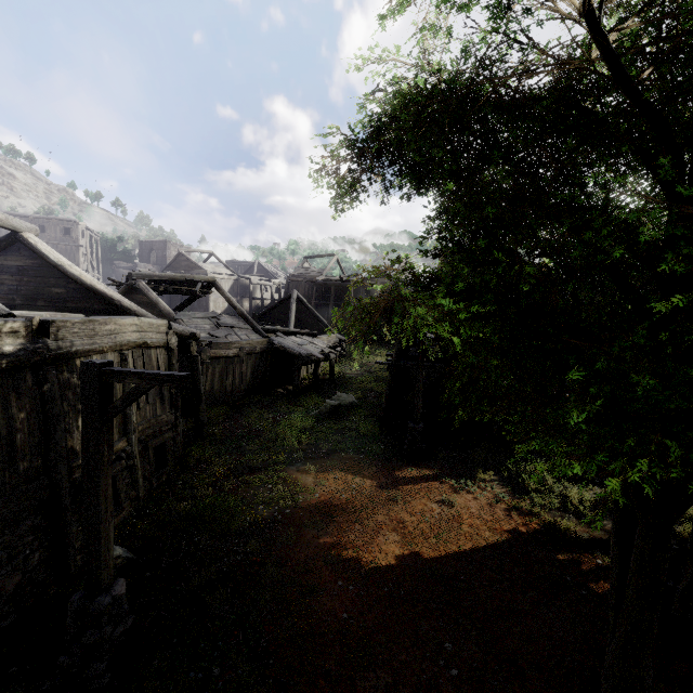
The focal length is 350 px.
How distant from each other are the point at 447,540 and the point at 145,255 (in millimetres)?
66424

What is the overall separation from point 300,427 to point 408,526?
7277 millimetres

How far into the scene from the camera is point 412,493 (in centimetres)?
1091

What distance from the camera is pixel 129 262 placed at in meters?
59.5

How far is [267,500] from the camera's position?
32.9ft

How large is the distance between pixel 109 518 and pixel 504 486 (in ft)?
35.5

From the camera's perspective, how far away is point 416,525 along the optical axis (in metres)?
9.31

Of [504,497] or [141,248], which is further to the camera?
[141,248]

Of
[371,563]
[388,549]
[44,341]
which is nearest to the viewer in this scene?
[44,341]

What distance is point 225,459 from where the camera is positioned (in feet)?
40.2

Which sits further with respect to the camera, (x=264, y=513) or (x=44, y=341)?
(x=264, y=513)

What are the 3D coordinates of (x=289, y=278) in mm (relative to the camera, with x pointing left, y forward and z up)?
(7265, 44281, 8649)

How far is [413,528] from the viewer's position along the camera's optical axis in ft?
30.2

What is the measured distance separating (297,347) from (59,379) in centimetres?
1404

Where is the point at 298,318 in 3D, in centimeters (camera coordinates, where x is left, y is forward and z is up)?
(420, 3020, 241)

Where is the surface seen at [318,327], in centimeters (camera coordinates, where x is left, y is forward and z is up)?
(234, 2938, 161)

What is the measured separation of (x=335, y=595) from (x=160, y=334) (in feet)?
27.5

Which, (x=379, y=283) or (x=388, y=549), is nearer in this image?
(x=388, y=549)

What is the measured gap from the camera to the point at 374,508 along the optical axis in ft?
32.7

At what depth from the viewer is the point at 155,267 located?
58.1 meters

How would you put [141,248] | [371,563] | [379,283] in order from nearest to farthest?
1. [371,563]
2. [379,283]
3. [141,248]

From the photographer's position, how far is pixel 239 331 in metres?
19.4

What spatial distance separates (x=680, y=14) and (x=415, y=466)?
1214 cm
